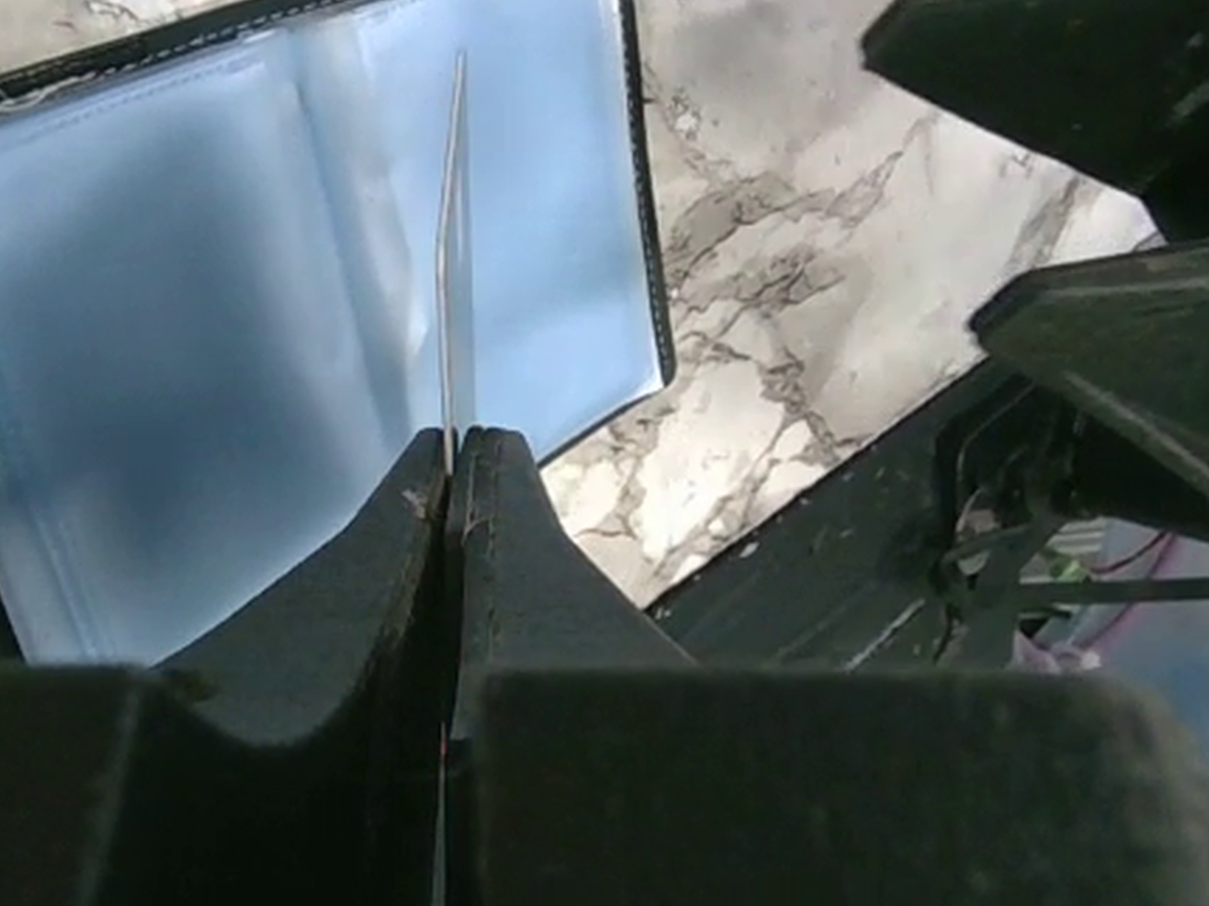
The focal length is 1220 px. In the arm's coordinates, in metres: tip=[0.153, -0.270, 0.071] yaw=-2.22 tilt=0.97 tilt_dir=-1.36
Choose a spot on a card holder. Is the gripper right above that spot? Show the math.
Card holder: pixel (91, 271)
Spot straight below the gripper: (232, 375)
Offset right in the image ≈ -0.022 m
Offset up in the image ≈ 0.019 m
Image right, in the arm's axes = (cos(yaw), sin(yaw)) = (cos(-2.22), sin(-2.22)) = (-0.605, -0.797)
Image up, in the arm's axes = (-sin(yaw), cos(yaw)) = (0.797, -0.605)
Move = offset right × image right + offset up × image up = -0.022 × (-0.605, -0.797) + 0.019 × (0.797, -0.605) = (0.028, 0.006) m
Goal = tip + move = (0.153, -0.270) + (0.028, 0.006) = (0.181, -0.264) m
Distance to move = √(0.028² + 0.006²) = 0.029 m
Lined up (within 0.02 m)? 0.029 ≥ 0.02, so no
